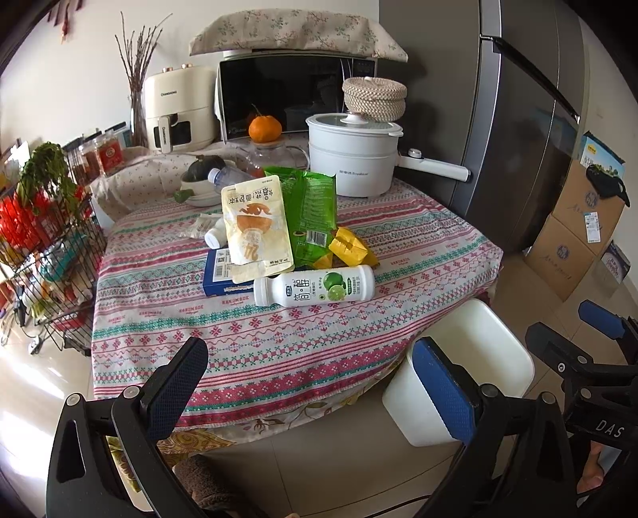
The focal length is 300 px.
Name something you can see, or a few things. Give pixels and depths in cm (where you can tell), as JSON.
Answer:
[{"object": "clear bottle", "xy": [231, 175]}, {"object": "yellow wrapper", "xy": [351, 249], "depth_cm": 34.7}, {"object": "blue box", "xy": [223, 275], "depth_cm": 35.7}, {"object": "table", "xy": [279, 359], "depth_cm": 28.3}, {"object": "green bag", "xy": [313, 215], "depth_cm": 40.5}, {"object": "cream pouch", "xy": [255, 227], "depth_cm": 35.1}]

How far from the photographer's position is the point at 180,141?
61.0cm

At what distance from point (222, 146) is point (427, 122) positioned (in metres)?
0.66

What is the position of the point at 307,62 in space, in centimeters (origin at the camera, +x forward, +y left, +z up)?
(49.4, 1.2, 56.3)

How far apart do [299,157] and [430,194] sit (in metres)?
0.45

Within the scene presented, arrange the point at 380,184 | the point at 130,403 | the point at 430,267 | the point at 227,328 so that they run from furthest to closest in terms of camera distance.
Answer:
the point at 380,184 → the point at 430,267 → the point at 227,328 → the point at 130,403

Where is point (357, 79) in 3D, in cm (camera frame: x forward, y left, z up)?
(49.7, -12.0, 49.8)

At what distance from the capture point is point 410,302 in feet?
1.17

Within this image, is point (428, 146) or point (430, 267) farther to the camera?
point (428, 146)

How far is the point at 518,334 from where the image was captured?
623mm

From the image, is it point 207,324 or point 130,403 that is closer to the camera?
point 130,403

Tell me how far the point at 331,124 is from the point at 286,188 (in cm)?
24.2

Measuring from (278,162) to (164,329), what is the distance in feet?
1.58

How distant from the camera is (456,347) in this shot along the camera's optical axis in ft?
1.59

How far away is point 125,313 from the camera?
12.30 inches

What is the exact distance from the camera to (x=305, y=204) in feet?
1.35

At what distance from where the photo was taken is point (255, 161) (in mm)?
581

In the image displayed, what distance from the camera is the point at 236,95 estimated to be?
0.52 meters
